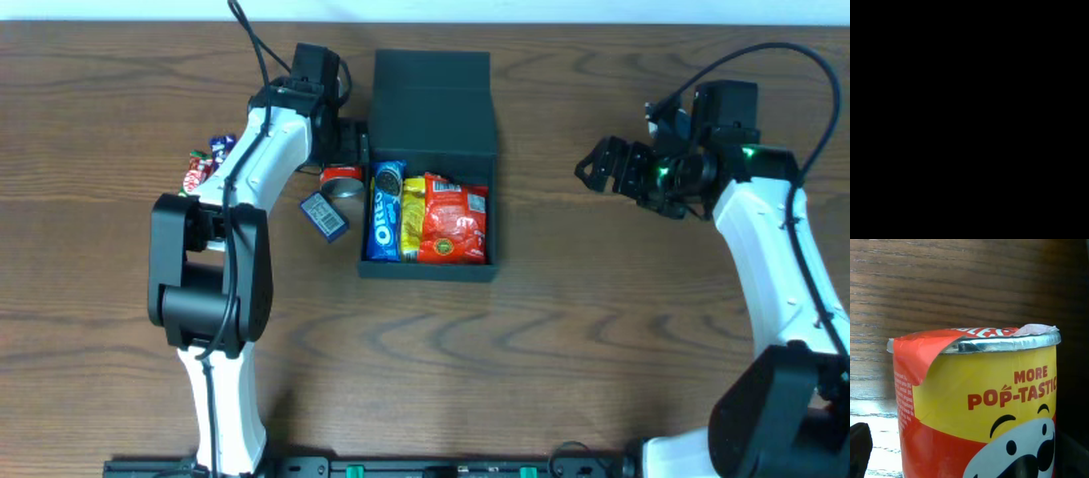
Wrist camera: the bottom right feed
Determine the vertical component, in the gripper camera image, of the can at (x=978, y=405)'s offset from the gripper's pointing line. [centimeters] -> up 3.2 cm
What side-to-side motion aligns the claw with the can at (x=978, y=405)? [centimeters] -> right 0.7 cm
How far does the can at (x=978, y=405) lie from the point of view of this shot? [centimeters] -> 6.4 cm
